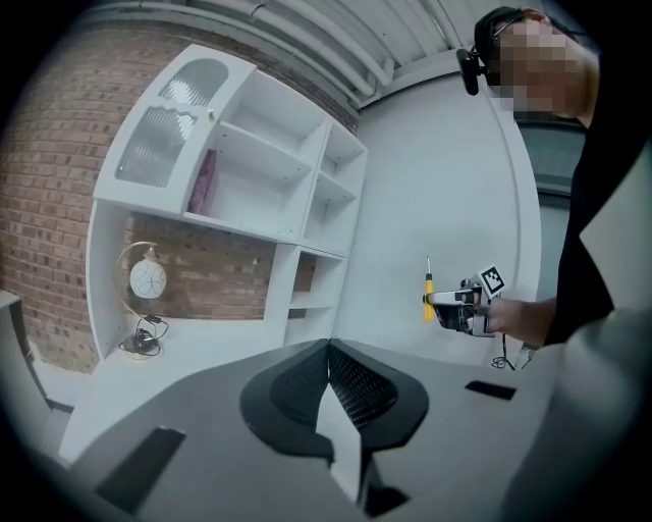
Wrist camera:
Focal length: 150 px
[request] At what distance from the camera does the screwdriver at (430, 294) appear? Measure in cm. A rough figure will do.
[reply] about 31 cm
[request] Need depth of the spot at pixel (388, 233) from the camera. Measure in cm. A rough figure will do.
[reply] about 84 cm
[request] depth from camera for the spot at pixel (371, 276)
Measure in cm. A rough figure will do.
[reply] about 89 cm
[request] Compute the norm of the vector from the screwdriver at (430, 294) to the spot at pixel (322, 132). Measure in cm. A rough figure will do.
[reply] about 80 cm
